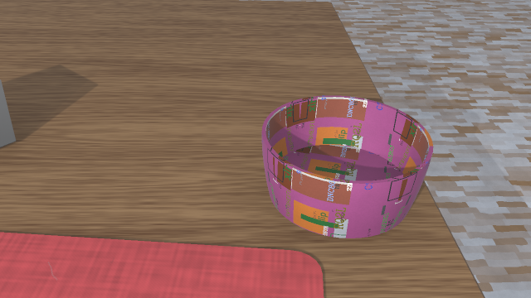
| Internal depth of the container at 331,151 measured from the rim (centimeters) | 3.1 |
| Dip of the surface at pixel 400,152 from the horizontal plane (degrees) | 81 |
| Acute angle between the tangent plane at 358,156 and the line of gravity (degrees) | 90 |
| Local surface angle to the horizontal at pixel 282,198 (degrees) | 80 |
